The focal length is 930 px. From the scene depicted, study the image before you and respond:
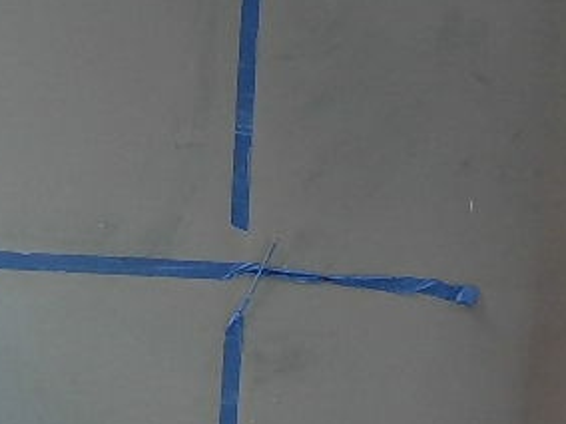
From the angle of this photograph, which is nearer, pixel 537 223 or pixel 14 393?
pixel 14 393

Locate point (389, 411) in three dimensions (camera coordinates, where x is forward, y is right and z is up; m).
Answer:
(0.518, 0.059, -0.111)

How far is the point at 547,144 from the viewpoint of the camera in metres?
0.528

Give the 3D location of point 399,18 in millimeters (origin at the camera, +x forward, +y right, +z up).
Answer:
(519, 63, 105)

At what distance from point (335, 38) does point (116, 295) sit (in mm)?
185

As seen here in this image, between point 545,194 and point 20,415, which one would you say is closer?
point 20,415

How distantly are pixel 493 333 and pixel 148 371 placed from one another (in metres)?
0.193

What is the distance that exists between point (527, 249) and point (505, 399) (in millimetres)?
84

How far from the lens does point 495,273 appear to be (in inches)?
20.68

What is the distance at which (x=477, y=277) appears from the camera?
1.719 feet

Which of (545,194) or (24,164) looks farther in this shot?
(545,194)

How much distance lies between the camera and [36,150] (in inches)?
19.55

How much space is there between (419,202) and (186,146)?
5.20 inches

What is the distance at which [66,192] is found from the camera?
0.498m

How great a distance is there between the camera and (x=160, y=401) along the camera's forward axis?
1.653ft

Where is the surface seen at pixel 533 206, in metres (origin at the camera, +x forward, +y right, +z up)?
(0.527, 0.137, 0.003)

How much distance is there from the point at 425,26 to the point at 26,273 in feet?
0.841

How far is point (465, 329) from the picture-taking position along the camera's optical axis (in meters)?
0.523

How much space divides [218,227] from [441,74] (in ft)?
0.486

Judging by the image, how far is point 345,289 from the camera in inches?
20.30

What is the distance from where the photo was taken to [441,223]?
522 millimetres
